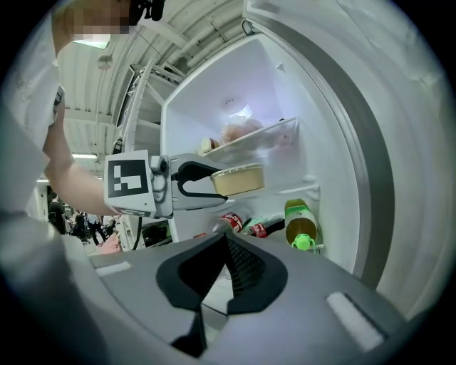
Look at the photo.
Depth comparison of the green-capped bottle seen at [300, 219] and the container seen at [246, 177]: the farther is the green-capped bottle.
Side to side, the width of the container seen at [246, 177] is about two inches.
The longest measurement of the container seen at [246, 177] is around four inches.
